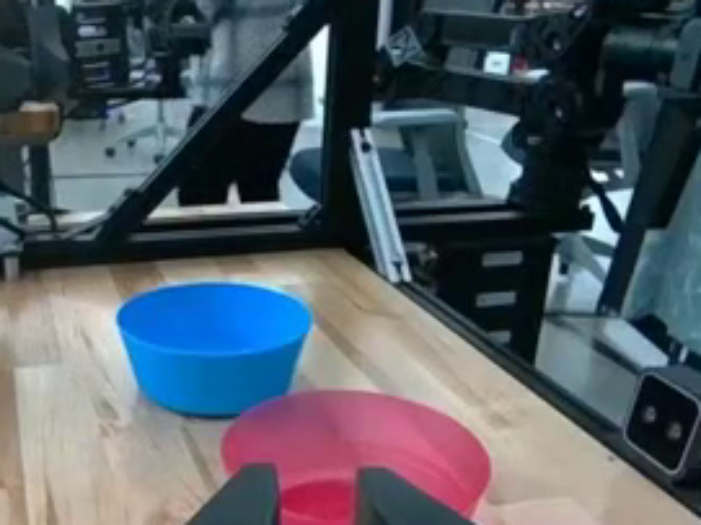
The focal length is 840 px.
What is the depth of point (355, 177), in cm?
77.1
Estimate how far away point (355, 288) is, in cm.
70.2
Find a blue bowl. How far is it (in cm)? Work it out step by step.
Position in the image: (244, 360)
Endpoints: (128, 349), (301, 349)
Size in pixels = 301 - 128 = 173 px
True size ≈ 10.0 cm
Depth = focal length · true size / size in pixels = 840 · 10.0 / 173 = 48.6 cm
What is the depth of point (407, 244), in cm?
84.1
